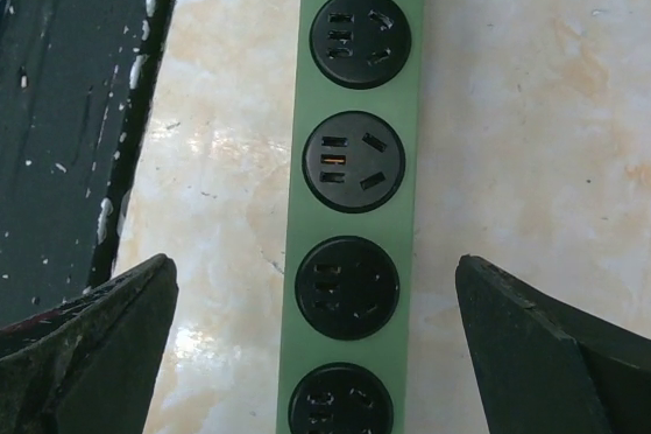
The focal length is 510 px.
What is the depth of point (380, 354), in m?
0.18
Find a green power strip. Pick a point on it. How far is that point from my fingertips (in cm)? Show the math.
Where the fingertips would meet: at (320, 265), depth: about 14.9 cm
Green power strip: at (355, 127), depth: about 18.0 cm
Ahead = object depth - fingertip depth = 18.0 - 14.9 = 3.1 cm
Right of the fingertips: about 1.2 cm
Down from the fingertips: about -4.5 cm
Total distance = sqrt(ahead^2 + right^2 + down^2) = sqrt(3.1^2 + 1.2^2 + (-4.5)^2) = 5.6 cm
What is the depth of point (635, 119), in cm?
20.9
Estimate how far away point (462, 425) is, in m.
0.20
